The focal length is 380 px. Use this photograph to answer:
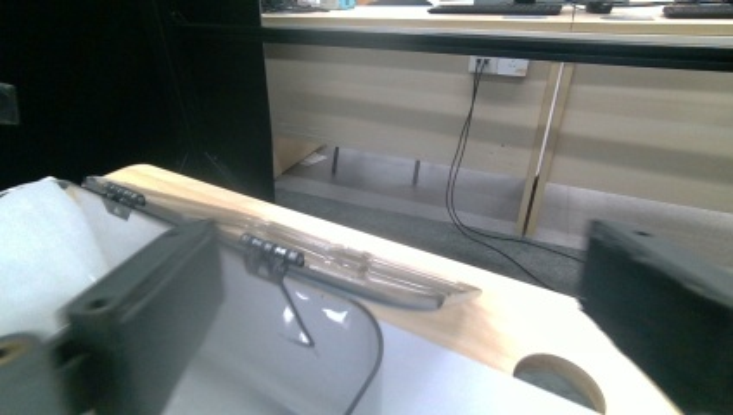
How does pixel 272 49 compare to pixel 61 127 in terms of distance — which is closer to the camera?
pixel 61 127

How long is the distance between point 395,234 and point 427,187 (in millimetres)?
384

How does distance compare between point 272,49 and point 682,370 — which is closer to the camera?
point 682,370

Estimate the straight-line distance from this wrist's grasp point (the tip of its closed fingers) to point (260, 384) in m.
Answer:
0.147

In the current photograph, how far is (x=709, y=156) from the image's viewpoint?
102.9cm

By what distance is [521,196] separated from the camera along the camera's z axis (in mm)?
1655

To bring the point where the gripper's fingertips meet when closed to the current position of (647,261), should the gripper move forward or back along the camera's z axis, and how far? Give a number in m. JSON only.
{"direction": "back", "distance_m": 0.041}

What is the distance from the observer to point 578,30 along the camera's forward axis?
3.277ft

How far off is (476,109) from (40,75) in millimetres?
1280

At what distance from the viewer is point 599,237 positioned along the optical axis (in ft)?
0.271

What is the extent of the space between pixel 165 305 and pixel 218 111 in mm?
1390

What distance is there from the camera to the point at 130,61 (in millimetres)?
1218

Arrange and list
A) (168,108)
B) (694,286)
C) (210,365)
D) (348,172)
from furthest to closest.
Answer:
(348,172) → (168,108) → (210,365) → (694,286)

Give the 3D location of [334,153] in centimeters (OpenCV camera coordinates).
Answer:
(-17.2, -29.7, 207.4)

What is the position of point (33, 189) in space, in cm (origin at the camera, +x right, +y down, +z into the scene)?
(-19.6, -1.0, 22.0)

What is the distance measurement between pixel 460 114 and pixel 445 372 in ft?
3.833

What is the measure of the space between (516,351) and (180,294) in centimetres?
23.6

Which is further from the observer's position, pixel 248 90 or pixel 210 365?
pixel 248 90

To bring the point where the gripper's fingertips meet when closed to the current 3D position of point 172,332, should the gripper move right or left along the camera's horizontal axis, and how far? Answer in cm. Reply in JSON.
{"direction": "left", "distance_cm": 4.4}

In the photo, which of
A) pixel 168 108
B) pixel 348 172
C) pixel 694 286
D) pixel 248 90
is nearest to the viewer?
pixel 694 286

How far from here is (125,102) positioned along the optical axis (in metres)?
1.239

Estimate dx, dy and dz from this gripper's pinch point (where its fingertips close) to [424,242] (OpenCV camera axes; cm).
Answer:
(21.4, 13.0, 131.5)

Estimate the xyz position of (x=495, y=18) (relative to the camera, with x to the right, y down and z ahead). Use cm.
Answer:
(38.5, -56.1, 111.0)

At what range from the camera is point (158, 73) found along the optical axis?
4.287 feet

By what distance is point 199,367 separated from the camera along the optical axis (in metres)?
0.217

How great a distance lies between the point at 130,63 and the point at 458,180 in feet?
4.533

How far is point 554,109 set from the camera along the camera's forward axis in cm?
114.6
